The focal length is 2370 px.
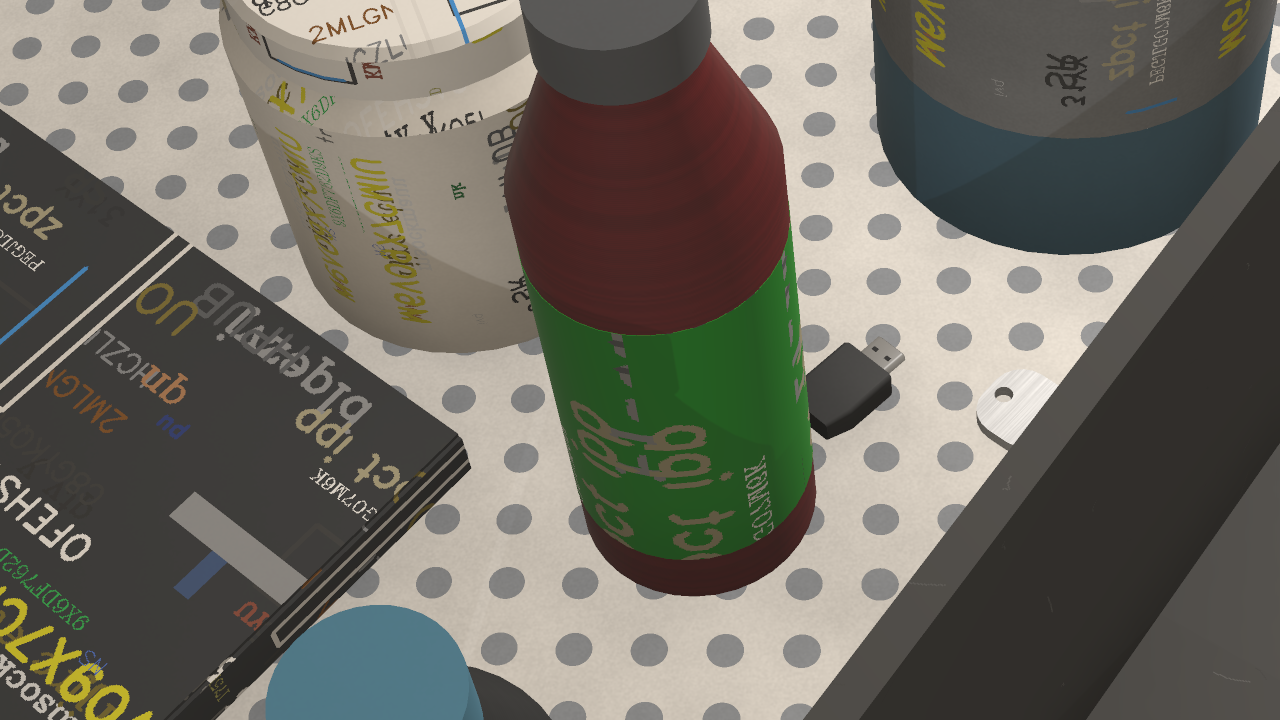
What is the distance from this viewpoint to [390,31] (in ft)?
1.490

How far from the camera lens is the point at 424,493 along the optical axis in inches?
19.84

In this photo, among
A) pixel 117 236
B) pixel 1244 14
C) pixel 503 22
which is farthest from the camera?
pixel 117 236

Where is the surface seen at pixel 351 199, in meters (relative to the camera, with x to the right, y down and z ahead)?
(-0.059, -0.033, 0.486)

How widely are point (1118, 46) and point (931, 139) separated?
57 mm

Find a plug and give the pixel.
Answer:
[850, 386]

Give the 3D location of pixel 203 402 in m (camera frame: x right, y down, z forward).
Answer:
(-0.095, 0.009, 0.516)

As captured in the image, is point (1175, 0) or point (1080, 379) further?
point (1175, 0)

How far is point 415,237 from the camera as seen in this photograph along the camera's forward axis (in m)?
0.492

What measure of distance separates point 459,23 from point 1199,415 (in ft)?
0.514

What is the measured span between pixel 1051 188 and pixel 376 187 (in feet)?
0.478

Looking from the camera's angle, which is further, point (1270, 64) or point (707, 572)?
point (1270, 64)

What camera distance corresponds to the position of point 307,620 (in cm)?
49.3

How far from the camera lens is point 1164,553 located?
450 mm

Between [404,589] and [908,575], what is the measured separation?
105mm

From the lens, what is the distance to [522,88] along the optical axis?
467mm

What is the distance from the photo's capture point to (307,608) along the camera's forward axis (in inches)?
19.33

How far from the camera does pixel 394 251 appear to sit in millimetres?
497
